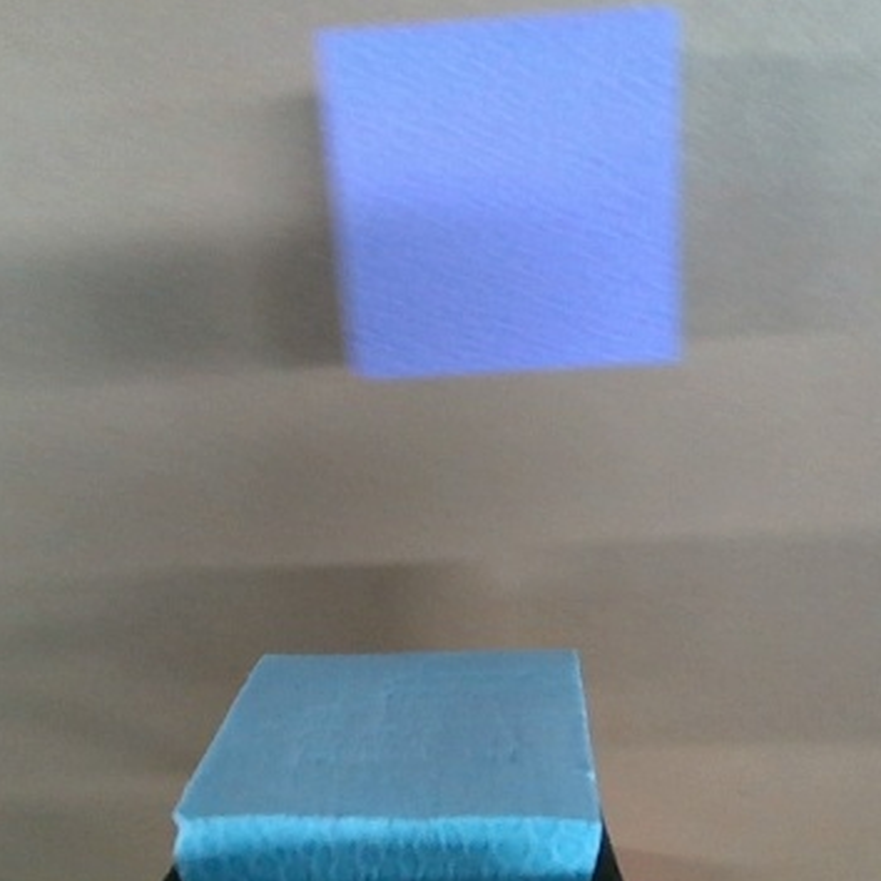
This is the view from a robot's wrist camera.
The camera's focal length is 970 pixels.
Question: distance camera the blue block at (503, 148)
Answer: 0.159 meters

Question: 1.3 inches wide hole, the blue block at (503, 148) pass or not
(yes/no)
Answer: no

